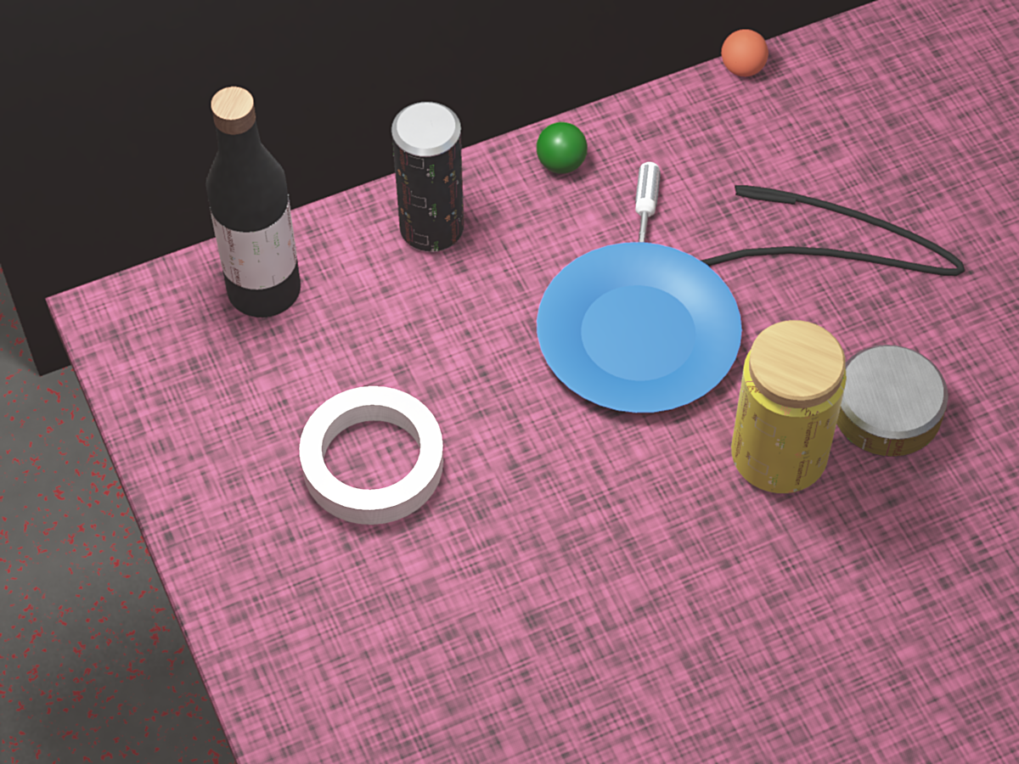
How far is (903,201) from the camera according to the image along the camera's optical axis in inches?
71.36

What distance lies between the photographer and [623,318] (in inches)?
68.76

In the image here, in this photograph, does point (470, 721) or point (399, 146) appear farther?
point (399, 146)

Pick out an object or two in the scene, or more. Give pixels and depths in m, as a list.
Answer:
- can [429, 176]: 1.697 m
- bottle [250, 212]: 1.636 m

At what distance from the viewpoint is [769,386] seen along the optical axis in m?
1.555

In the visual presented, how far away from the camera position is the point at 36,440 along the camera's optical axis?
2406 mm

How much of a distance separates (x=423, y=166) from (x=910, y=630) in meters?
0.507

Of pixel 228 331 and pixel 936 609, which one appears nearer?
pixel 936 609

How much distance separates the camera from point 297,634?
1604 mm

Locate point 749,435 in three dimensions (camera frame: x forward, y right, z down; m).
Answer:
(1.616, 0.177, 0.039)

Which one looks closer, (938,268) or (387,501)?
(387,501)

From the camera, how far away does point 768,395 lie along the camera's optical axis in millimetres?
1561

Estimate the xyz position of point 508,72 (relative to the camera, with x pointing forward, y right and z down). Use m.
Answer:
(2.375, -0.001, -0.335)

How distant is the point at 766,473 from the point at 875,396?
0.108 metres

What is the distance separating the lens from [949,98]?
1871mm

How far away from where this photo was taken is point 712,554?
64.47 inches

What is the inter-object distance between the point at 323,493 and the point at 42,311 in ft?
2.696

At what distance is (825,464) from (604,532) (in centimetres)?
17.7
